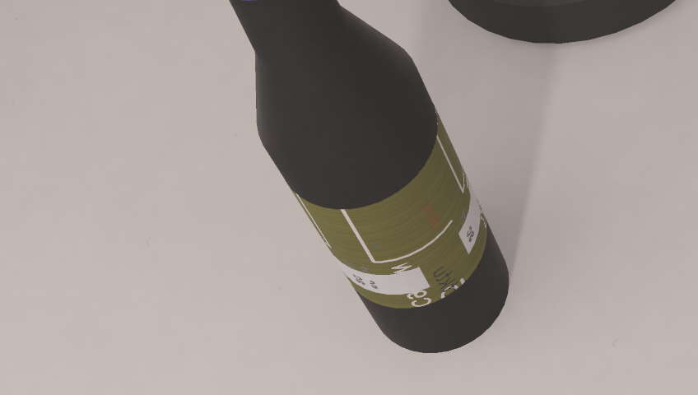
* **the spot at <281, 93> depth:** 51.1 cm
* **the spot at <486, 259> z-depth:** 61.2 cm
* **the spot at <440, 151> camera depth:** 55.5 cm
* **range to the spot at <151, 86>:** 76.4 cm
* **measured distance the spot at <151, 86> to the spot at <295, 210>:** 11.5 cm
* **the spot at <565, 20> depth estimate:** 68.2 cm
